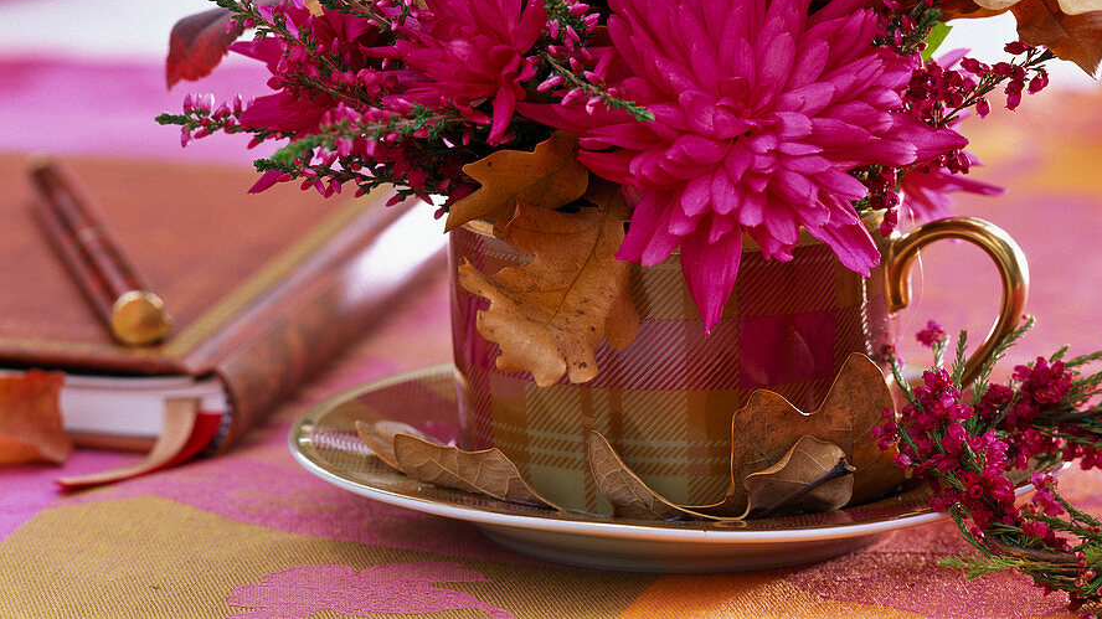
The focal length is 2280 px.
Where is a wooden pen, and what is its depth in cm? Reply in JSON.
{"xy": [97, 258], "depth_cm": 61.1}
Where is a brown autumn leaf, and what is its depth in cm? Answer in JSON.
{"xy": [758, 496], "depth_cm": 45.7}
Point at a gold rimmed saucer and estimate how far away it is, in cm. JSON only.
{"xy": [568, 529], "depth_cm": 44.7}
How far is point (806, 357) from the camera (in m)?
0.465
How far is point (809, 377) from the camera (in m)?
0.466
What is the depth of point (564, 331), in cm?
44.7
